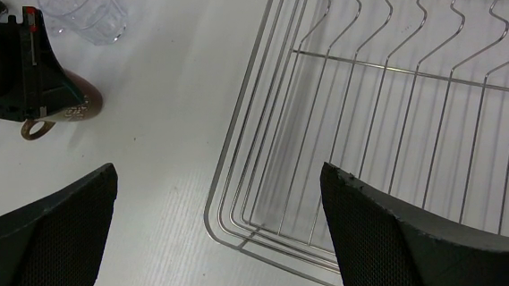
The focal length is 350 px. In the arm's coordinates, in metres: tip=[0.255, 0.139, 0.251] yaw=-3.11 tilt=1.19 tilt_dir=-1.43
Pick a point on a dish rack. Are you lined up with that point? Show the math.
Dish rack: pixel (377, 76)
Spot straight below the gripper: (274, 209)
Gap right in the image ≈ 0.119 m
Gap up in the image ≈ 0.140 m
Image right, in the arm's axes = (cos(yaw), sin(yaw)) = (cos(-3.11), sin(-3.11)) = (-1.000, -0.032)
Image up, in the arm's axes = (-sin(yaw), cos(yaw)) = (0.032, -1.000)
Move = gap right × image right + gap up × image up = 0.119 × (-1.000, -0.032) + 0.140 × (0.032, -1.000) = (-0.115, -0.144) m
New position = tip + move = (0.255, 0.139) + (-0.115, -0.144) = (0.140, -0.005) m
Length of the move = √((-0.115)² + (-0.144)²) = 0.184 m
Lined up (within 0.02 m)? 0.184 ≥ 0.02, so no
